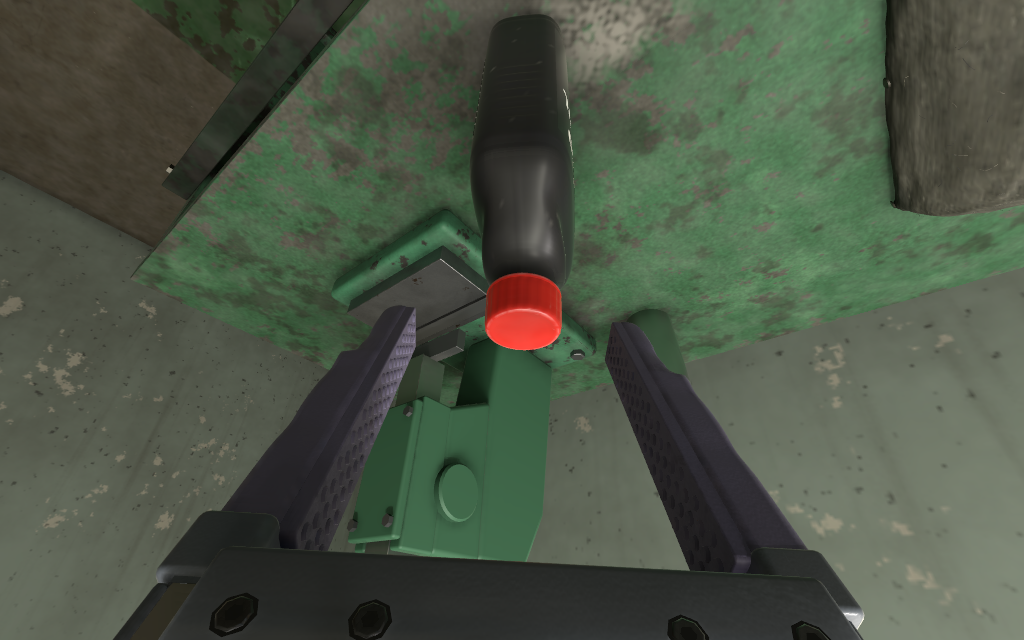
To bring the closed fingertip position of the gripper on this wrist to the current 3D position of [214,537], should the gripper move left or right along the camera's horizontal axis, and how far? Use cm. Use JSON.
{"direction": "left", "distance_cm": 4.5}

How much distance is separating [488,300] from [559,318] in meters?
0.04

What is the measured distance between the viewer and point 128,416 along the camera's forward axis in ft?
4.27

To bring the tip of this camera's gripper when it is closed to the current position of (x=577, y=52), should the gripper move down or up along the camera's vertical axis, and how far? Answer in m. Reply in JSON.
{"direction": "up", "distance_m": 0.202}

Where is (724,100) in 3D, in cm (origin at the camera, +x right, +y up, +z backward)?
(16.8, 17.4, -34.9)

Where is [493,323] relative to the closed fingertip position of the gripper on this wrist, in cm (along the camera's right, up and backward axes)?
(-0.9, 0.4, -4.8)

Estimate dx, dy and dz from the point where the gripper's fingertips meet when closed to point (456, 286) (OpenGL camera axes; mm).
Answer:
(-60, 41, -305)

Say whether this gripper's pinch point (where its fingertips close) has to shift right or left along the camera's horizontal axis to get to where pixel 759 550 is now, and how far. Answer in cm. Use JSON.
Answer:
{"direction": "right", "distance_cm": 4.1}

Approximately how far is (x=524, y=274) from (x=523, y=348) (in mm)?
41

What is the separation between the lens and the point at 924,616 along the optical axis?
52.9cm

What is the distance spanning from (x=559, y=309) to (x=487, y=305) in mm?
36

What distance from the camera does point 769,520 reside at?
8.2 cm

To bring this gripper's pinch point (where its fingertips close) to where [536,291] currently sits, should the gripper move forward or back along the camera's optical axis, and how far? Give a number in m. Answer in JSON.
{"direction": "forward", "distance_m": 0.045}

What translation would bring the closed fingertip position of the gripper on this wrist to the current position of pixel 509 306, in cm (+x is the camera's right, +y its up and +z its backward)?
(-0.1, 1.2, -4.0)

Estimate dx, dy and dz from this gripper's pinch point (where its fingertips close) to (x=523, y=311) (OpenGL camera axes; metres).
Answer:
(0.005, 0.009, -0.039)

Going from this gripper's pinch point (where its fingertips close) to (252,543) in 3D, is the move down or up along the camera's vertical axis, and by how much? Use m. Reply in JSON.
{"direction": "down", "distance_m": 0.028}

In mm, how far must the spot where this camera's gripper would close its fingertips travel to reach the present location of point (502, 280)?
57

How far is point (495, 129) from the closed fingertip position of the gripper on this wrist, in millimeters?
117

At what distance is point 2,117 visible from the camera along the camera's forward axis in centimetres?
112.6

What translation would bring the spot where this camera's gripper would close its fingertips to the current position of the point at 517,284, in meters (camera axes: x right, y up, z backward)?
(0.002, 0.023, -0.046)
